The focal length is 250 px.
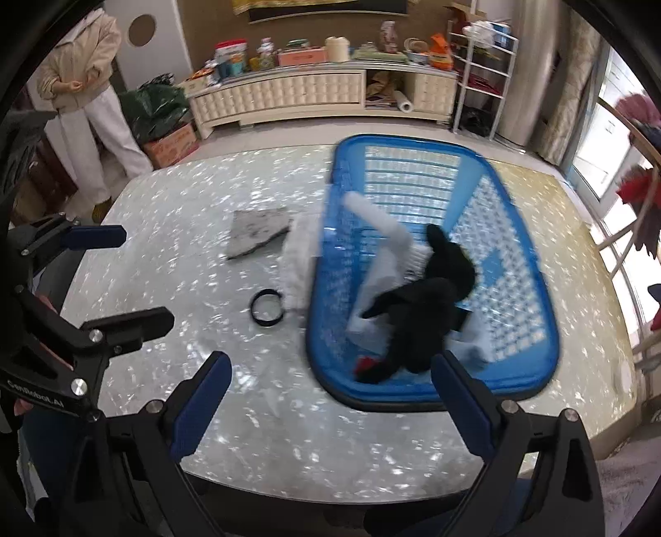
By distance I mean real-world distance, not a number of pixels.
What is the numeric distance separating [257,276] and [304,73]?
141.3cm

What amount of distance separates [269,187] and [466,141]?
1460 mm

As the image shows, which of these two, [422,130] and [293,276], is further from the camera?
[422,130]

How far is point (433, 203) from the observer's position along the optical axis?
0.992 ft

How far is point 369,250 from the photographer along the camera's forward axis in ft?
1.001

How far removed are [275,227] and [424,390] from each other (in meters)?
0.283

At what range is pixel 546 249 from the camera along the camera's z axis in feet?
1.015

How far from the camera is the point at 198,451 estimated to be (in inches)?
7.83

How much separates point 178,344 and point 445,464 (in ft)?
1.075

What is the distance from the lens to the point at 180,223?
0.372 metres

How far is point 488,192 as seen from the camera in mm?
231

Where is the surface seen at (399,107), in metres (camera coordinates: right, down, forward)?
(0.419, -1.083, 1.265)

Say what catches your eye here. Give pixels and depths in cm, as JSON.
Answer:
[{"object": "blue basket", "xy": [533, 264], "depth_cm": 16.3}, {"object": "black garment", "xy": [430, 298], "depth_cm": 17.8}]

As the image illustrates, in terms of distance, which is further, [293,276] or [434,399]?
[293,276]

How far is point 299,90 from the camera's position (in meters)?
1.188

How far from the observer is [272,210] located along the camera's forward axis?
35.5 centimetres

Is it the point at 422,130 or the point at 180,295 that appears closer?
the point at 180,295

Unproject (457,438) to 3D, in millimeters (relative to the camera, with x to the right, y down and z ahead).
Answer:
(127, 160, 198)
